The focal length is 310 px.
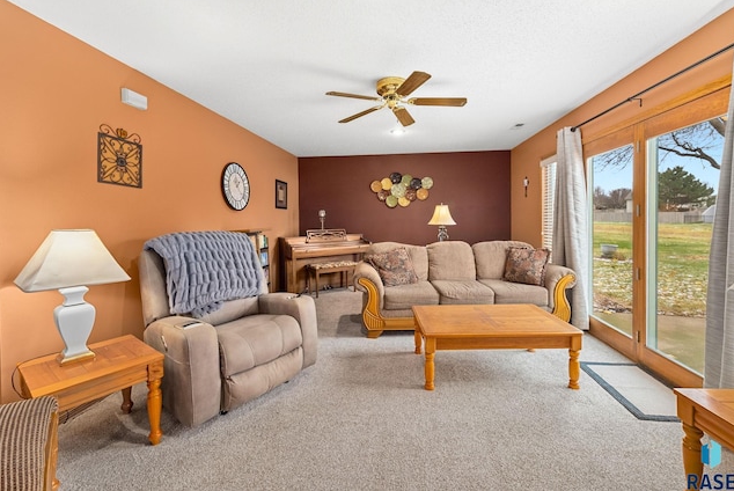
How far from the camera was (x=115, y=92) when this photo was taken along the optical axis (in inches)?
91.7

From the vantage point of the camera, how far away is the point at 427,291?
3308mm

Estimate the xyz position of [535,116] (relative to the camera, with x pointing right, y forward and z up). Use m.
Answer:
(2.01, 3.73, 1.54)

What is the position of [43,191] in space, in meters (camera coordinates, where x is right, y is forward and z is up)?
(-1.97, 1.92, 0.33)

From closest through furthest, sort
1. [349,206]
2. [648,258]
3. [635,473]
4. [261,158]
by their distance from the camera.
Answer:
[635,473] < [648,258] < [261,158] < [349,206]

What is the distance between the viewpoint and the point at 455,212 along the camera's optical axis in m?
5.78

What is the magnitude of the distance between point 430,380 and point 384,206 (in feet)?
13.4

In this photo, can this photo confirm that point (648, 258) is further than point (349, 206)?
No

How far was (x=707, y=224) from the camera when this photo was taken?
2.11m

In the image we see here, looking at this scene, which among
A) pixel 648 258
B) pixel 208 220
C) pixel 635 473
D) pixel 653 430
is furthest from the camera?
pixel 208 220

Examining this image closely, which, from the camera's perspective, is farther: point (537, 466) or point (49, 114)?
point (49, 114)

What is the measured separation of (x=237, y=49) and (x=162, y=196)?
55.4 inches

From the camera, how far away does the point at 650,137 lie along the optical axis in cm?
248

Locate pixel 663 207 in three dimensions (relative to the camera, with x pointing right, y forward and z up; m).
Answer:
(2.32, 2.44, 0.29)

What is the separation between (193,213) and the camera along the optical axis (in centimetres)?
314

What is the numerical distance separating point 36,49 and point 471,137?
455cm

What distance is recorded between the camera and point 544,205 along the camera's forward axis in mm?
4387

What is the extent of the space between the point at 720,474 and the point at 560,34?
254cm

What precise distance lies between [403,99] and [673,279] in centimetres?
261

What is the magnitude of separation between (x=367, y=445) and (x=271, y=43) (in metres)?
2.57

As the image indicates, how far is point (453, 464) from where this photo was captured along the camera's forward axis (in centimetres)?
152

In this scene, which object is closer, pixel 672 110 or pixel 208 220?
pixel 672 110

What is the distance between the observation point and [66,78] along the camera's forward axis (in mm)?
2017
